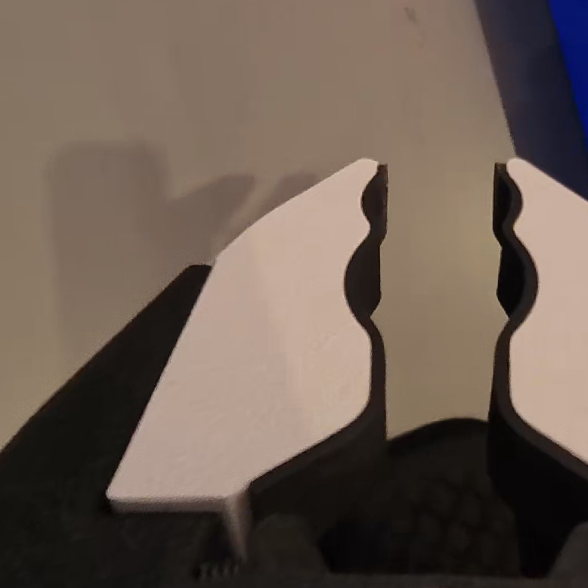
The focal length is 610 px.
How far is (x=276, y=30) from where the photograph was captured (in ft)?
1.030

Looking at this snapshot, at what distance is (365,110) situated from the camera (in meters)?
0.314

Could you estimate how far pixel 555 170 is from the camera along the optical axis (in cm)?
30.5

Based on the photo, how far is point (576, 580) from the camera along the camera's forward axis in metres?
0.053
